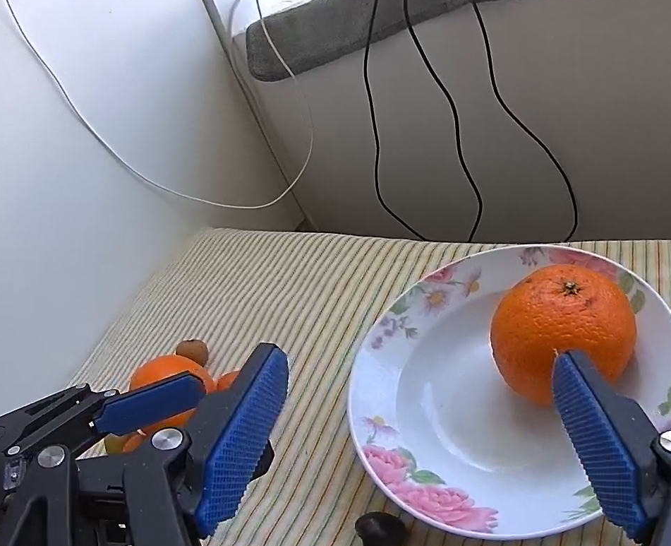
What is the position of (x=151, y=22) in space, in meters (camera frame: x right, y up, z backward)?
(-0.245, 0.298, -0.441)

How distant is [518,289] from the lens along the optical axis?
197 millimetres

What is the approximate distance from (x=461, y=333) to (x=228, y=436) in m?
0.196

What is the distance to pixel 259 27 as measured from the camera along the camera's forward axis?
47.8cm

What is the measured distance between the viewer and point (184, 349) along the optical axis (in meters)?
0.336

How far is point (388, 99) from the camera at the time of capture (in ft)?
1.434

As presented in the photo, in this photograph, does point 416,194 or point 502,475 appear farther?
point 416,194

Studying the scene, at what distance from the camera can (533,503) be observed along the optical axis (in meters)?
0.155

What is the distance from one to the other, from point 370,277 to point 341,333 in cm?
5.4

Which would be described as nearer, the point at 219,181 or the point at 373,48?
the point at 373,48

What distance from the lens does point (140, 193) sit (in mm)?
480

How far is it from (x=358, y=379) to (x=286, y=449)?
0.072 m

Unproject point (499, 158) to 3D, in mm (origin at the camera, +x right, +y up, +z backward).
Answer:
(172, 121, -424)

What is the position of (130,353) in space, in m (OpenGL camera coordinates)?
(-0.210, -0.083, -0.401)

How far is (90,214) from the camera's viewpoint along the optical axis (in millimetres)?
432

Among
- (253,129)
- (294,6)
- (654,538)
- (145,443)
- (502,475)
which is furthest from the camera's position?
(253,129)

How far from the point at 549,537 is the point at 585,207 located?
14.89 inches

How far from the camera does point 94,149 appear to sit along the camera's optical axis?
16.68 inches

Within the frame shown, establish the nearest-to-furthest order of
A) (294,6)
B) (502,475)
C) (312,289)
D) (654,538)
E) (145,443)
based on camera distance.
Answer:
(654,538)
(145,443)
(502,475)
(312,289)
(294,6)

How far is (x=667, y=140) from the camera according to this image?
12.21 inches

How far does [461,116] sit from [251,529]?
402mm

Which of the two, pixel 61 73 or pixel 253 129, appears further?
pixel 253 129

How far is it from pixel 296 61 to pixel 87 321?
388mm
